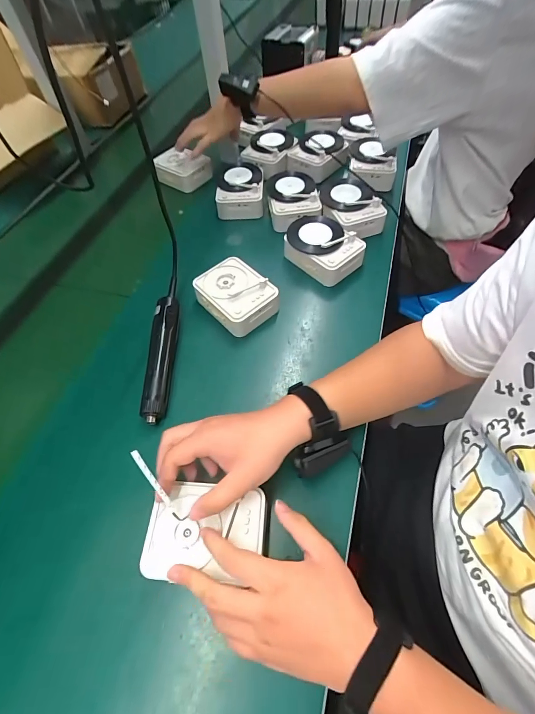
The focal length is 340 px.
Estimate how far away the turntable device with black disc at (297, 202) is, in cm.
69.3
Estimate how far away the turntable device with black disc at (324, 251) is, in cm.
61.7
